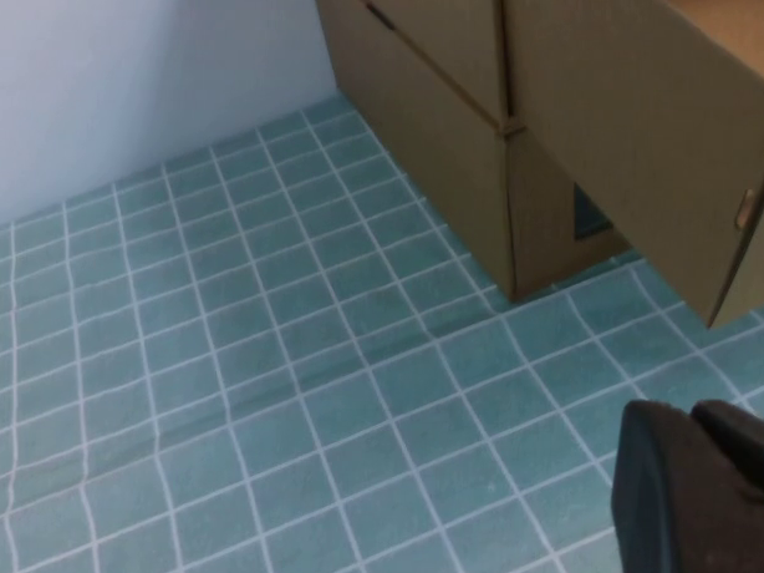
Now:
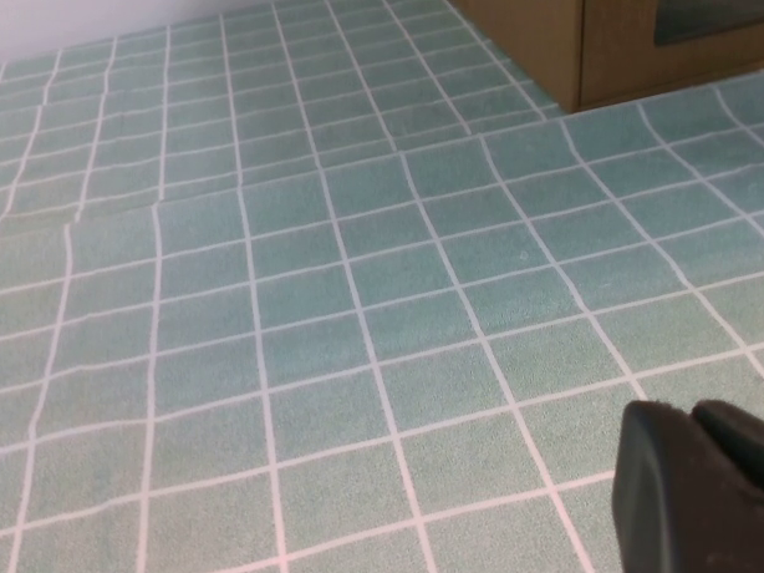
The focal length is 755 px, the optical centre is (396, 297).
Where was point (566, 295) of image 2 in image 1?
[533, 534]
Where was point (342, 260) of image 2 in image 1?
[336, 502]
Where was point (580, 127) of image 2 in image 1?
[520, 323]
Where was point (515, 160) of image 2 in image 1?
[469, 362]
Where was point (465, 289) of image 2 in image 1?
[448, 531]
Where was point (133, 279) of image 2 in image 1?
[154, 542]
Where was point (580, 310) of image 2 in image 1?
[546, 551]
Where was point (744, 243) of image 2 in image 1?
hidden
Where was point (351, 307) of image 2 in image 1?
[353, 560]
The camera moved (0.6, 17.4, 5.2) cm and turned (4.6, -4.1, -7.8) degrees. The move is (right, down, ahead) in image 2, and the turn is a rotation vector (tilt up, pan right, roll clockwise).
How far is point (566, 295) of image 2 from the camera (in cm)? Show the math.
Match in image 1: (533, 534)
Lens distortion: small
Without the rotation = (533, 534) rotated by (-4.6, 4.1, 7.8) degrees = (555, 627)
Shift in y = 627 − 295 = 332 px
Pixels from centre = 627 − 297 = 330 px
Depth = (focal length × move down − pixels from centre × move ahead) ÷ shift = (755 × 17.4 − 330 × 5.2) ÷ 332 = (13137 − 1716) ÷ 332 = 11421 ÷ 332 = 34.4 cm
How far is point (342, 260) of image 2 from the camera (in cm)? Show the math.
Match in image 1: (336, 502)
Lens distortion: small
Without the rotation = (336, 502) rotated by (-4.6, 4.1, 7.8) degrees = (357, 561)
Shift in y = 561 − 260 = 301 px
Pixels from centre = 561 − 297 = 264 px
Depth = (focal length × move down − pixels from centre × move ahead) ÷ shift = (755 × 17.4 − 264 × 5.2) ÷ 301 = (13137 − 1372.8) ÷ 301 = 11764.2 ÷ 301 = 39.1 cm
